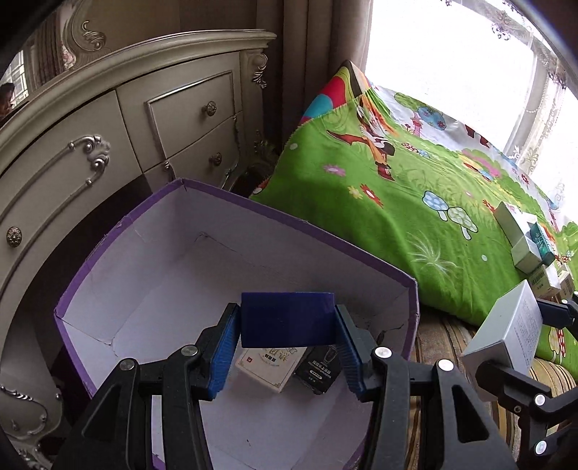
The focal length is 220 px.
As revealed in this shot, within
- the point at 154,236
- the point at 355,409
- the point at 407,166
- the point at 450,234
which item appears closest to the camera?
the point at 355,409

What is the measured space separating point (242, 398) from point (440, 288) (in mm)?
239

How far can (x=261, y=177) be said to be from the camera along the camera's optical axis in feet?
1.985

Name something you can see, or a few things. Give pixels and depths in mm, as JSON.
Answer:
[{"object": "blue box", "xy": [287, 318], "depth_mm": 106}, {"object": "purple carton", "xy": [289, 221], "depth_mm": 215}]

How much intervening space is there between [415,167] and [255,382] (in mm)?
398

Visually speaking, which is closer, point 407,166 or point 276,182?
point 276,182

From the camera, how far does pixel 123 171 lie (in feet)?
0.822

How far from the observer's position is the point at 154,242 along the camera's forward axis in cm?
26.3

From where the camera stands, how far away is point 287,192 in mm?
224

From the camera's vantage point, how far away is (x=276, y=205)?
0.227 meters

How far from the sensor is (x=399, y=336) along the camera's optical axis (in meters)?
0.167

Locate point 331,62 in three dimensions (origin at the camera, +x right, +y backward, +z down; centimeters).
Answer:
(10.8, -36.8, -42.7)

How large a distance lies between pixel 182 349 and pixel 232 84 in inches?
18.58

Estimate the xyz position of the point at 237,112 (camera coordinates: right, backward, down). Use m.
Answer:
(-0.105, -0.415, -0.302)

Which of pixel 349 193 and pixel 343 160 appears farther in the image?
pixel 343 160

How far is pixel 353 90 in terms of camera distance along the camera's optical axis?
33.0 centimetres

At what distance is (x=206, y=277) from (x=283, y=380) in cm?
18.0

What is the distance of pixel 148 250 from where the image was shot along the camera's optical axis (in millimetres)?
257
